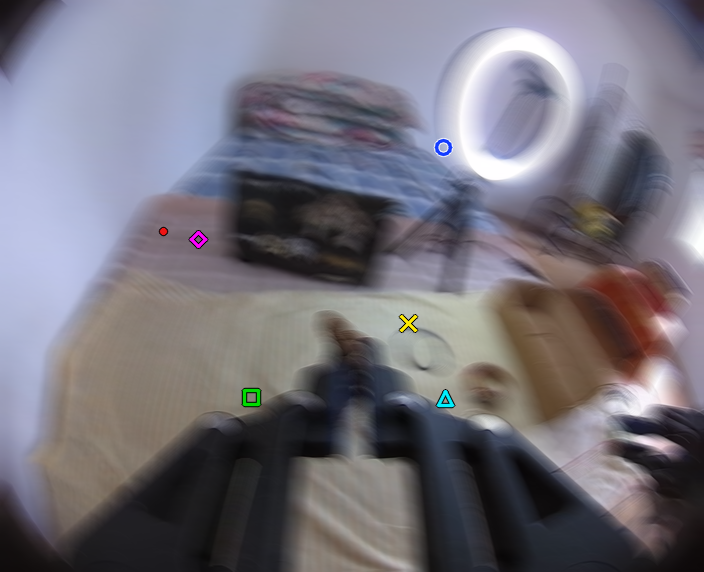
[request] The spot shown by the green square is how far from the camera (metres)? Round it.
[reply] approximately 0.25 m
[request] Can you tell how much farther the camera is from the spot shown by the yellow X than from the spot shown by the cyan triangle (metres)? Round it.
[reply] approximately 0.09 m
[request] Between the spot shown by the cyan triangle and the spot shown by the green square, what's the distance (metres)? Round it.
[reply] approximately 0.23 m
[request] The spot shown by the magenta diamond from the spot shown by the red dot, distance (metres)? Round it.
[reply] approximately 0.08 m
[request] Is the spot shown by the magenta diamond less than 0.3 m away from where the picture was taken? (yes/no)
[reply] no
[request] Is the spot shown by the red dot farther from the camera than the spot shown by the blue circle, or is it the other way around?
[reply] the spot shown by the blue circle
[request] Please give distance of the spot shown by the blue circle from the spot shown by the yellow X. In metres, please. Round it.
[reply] approximately 1.58 m
